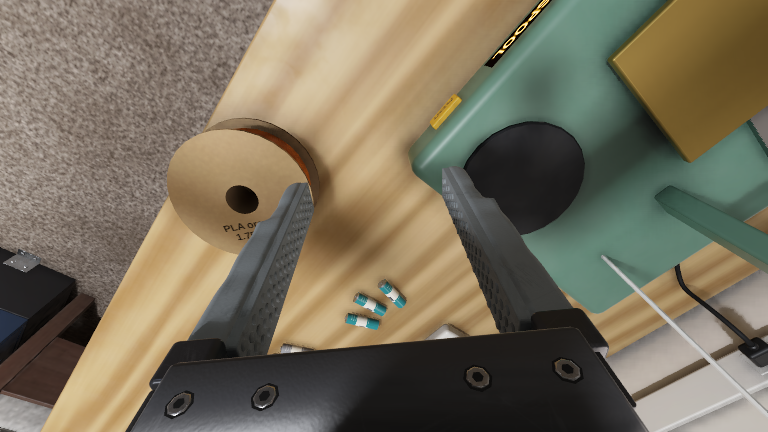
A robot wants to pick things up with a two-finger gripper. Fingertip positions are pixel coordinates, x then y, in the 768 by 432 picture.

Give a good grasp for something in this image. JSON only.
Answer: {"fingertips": [[363, 311], [378, 290]]}

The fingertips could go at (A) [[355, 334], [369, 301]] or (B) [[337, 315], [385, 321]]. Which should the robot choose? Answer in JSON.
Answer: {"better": "B", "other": "blocked"}

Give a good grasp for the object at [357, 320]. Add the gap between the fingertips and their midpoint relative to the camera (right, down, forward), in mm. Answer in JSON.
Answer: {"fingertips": [[333, 309], [390, 326]], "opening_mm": 90, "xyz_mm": [-32, 149, 462]}

